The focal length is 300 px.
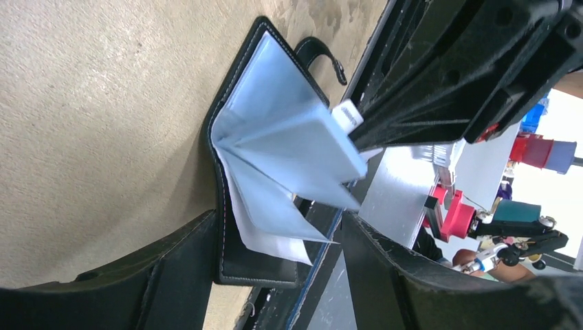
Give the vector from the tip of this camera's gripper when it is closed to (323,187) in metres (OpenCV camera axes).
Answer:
(0.024, -0.012, 0.030)

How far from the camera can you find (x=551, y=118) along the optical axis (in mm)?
2436

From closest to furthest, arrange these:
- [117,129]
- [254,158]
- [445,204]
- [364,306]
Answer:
[364,306]
[117,129]
[254,158]
[445,204]

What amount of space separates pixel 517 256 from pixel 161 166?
1.10 m

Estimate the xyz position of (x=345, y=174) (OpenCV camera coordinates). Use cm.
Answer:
(2.8, 0.4, 16.6)

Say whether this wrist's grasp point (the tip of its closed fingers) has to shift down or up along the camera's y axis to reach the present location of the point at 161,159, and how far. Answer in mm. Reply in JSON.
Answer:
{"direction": "up", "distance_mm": 29}

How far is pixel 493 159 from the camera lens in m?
2.27

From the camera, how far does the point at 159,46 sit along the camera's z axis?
134 millimetres

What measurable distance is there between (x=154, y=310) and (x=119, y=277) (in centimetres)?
1.3

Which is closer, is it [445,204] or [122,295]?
[122,295]

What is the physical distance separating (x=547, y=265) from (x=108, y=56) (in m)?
2.82

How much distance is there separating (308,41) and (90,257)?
7.33 inches

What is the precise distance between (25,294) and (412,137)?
0.657 feet

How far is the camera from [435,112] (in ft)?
0.59

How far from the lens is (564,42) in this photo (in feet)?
0.41

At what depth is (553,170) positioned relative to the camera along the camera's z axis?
7.047 feet

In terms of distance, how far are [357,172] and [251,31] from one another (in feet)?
0.33

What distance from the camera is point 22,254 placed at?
11.4cm

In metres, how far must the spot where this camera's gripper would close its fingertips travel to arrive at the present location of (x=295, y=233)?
0.03

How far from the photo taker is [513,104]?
158mm

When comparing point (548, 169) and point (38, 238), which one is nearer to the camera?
point (38, 238)

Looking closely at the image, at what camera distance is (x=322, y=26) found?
0.23 metres

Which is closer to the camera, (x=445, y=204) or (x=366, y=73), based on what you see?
(x=366, y=73)

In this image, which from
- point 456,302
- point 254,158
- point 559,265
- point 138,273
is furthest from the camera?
point 559,265

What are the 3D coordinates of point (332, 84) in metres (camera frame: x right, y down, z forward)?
(0.032, -0.073, 0.259)

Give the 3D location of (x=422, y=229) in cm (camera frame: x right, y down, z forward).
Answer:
(43.7, 21.4, 101.8)

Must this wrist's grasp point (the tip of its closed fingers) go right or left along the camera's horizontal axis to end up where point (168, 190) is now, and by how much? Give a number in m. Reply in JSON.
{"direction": "left", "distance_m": 0.061}
